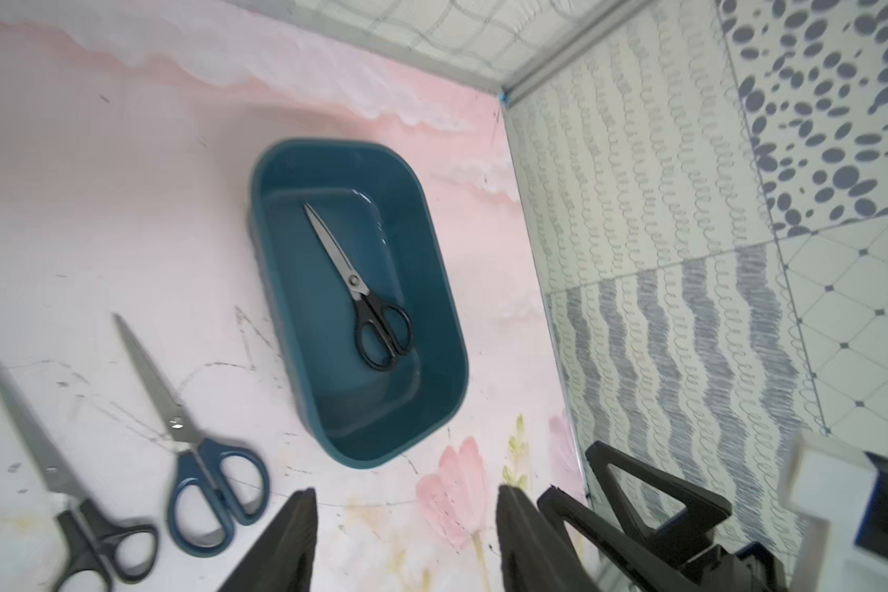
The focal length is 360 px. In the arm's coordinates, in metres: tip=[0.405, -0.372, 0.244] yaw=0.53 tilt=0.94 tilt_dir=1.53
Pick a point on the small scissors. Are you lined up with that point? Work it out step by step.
Small scissors: at (200, 471)
Where the gripper would land if lowered straight down: (231, 451)
Error right in the picture: about -0.020 m
Error up in the picture: about -0.012 m
Picture right, in the arm's axes = (cos(yaw), sin(yaw)) = (cos(0.53), sin(0.53)) = (0.863, 0.506)
Picture up, in the arm's axes = (-sin(yaw), cos(yaw)) = (-0.506, 0.863)
Move = error right * picture right + error up * picture up = -0.020 * (0.863, 0.506) + (-0.012) * (-0.506, 0.863) = (-0.011, -0.020) m
New position = tip + move = (0.405, -0.372) + (-0.011, -0.020) = (0.394, -0.392) m
Length of the move = sqrt((-0.011)^2 + (-0.020)^2) = 0.023 m
Lined up (within 0.02 m)? 0.023 >= 0.02, so no
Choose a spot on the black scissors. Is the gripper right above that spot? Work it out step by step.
Black scissors: at (94, 537)
Where the gripper would land if lowered straight down: (231, 451)
Error right in the picture: about -0.071 m
Error up in the picture: about -0.043 m
Picture right, in the arm's axes = (cos(yaw), sin(yaw)) = (cos(0.53), sin(0.53)) = (0.863, 0.506)
Picture up, in the arm's axes = (-sin(yaw), cos(yaw)) = (-0.506, 0.863)
Move = error right * picture right + error up * picture up = -0.071 * (0.863, 0.506) + (-0.043) * (-0.506, 0.863) = (-0.040, -0.073) m
New position = tip + move = (0.405, -0.372) + (-0.040, -0.073) = (0.365, -0.445) m
Length of the move = sqrt((-0.040)^2 + (-0.073)^2) = 0.083 m
Lined up (within 0.02 m)? 0.083 >= 0.02, so no
